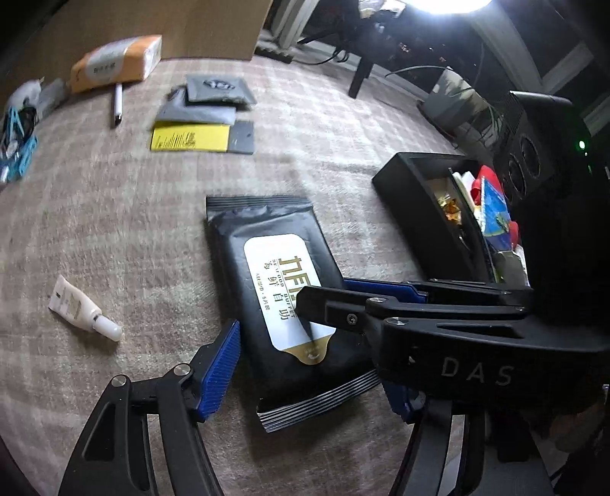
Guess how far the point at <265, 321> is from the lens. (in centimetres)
12.1 centimetres
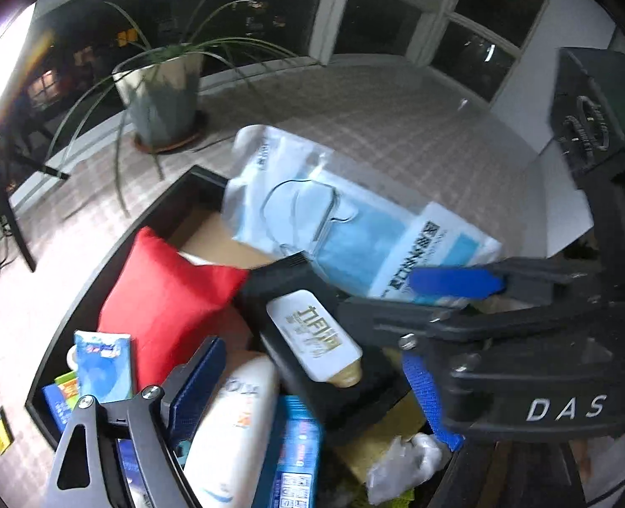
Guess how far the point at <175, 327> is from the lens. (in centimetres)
13.7 centimetres
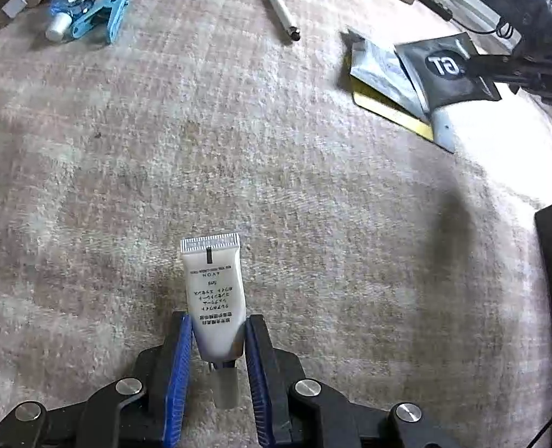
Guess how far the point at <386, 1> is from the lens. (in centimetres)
31.1 centimetres
